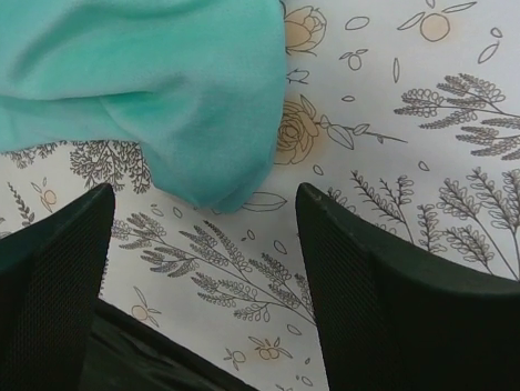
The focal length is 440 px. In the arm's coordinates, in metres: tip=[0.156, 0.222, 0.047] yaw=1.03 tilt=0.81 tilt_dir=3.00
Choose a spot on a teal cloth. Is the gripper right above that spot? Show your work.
Teal cloth: pixel (53, 2)
Spot straight below the gripper: (209, 190)
Gap right in the image ≈ -0.046 m
Gap up in the image ≈ 0.063 m
Image right, in the arm's axes = (cos(yaw), sin(yaw)) = (cos(1.03), sin(1.03)) = (0.515, 0.857)
Image up, in the arm's axes = (-sin(yaw), cos(yaw)) = (-0.857, 0.515)
Move = gap right × image right + gap up × image up = -0.046 × (0.515, 0.857) + 0.063 × (-0.857, 0.515) = (-0.078, -0.007) m
Goal = tip + move = (0.156, 0.222) + (-0.078, -0.007) = (0.078, 0.215) m
Distance to move = √((-0.078)² + (-0.007)²) = 0.078 m
Lined up (within 0.02 m)? 0.078 ≥ 0.02, so no
